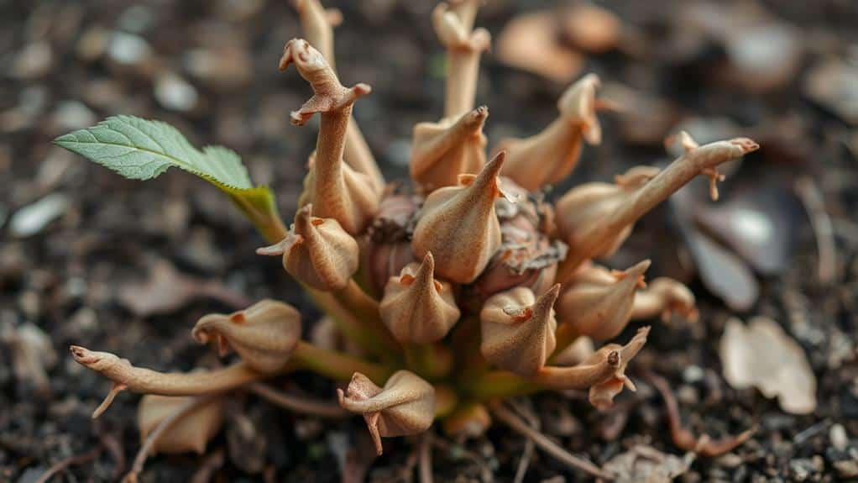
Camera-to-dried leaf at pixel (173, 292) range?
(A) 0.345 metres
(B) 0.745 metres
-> A
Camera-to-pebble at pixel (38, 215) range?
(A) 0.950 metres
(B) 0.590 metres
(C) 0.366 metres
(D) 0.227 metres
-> C
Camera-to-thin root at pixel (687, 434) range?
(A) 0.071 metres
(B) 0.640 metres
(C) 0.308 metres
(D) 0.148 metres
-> C
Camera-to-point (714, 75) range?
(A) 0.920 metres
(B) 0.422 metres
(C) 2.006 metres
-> B
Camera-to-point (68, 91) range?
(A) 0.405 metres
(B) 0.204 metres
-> A
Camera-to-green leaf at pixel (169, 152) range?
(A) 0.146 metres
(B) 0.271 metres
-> B
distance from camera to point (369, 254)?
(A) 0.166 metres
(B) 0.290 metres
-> B
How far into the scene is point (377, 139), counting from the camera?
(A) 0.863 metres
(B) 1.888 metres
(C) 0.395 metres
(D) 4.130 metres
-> C
